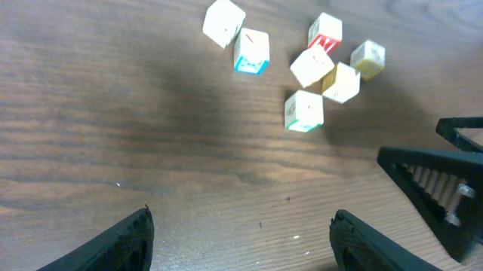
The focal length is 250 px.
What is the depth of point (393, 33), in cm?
38.2
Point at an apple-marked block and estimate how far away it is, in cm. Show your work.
Position in the image: (304, 105)
Edges: (304, 91), (304, 132)
Size in the image = 132 - 91 = 41 px
Real size ~ 4.3 cm
Distance from the camera = focal length * real size / size in the image = 250 * 4.3 / 41 = 26.2 cm
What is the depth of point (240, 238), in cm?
21.5
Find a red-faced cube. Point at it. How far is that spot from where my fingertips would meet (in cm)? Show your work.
Where the fingertips would meet: at (240, 222), depth ~ 9.5 cm
Red-faced cube: at (326, 28), depth ~ 28.8 cm
Forward = object depth - fingertip depth = 28.8 - 9.5 = 19.3 cm
Right of the fingertips ~ 9.9 cm
Down from the fingertips ~ -16.1 cm
Distance = sqrt(forward**2 + right**2 + down**2) = sqrt(19.3**2 + 9.9**2 + (-16.1)**2) = 27.0 cm
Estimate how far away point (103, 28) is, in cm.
23.3
